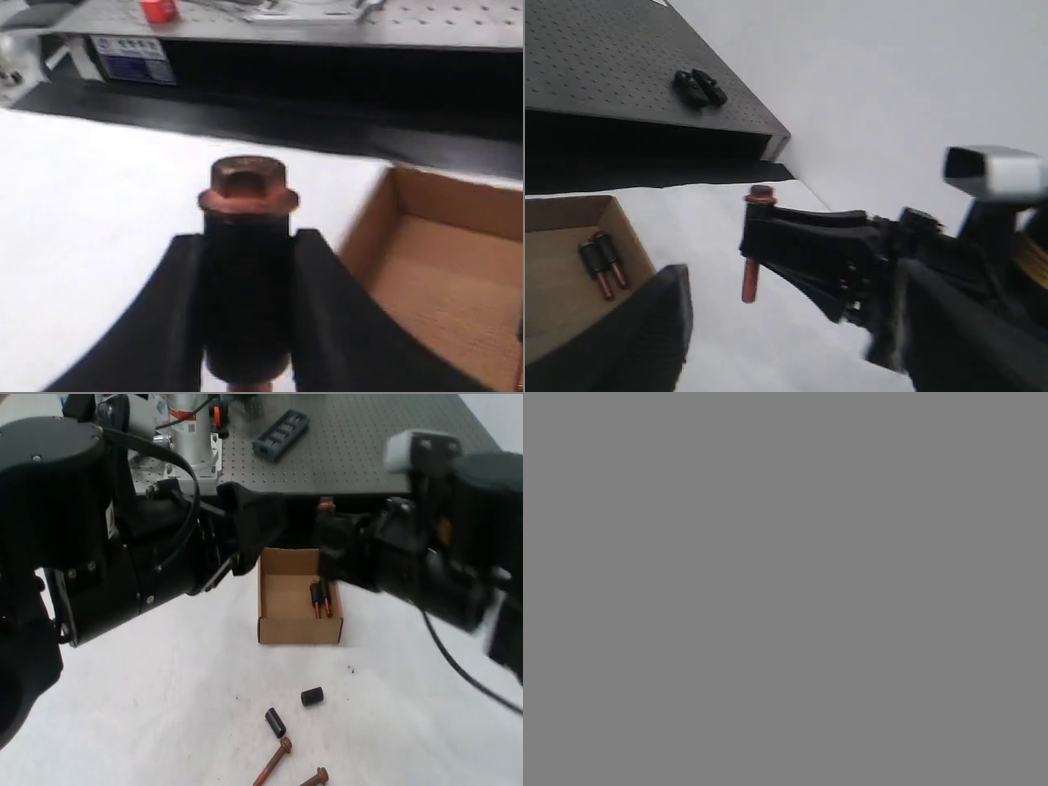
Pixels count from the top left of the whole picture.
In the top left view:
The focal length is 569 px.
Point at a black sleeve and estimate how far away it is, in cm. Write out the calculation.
Position in the image: (247, 313)
Endpoints: (199, 289), (290, 289)
Size in the image = 290 - 199 = 91 px
True size ≈ 1.7 cm
Distance from the camera = focal length * true size / size in the image = 569 * 1.7 / 91 = 10.6 cm
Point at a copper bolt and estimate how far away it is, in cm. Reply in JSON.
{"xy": [249, 187], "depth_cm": 10.7}
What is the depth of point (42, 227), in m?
0.514
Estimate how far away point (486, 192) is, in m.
0.370
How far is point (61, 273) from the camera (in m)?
0.461
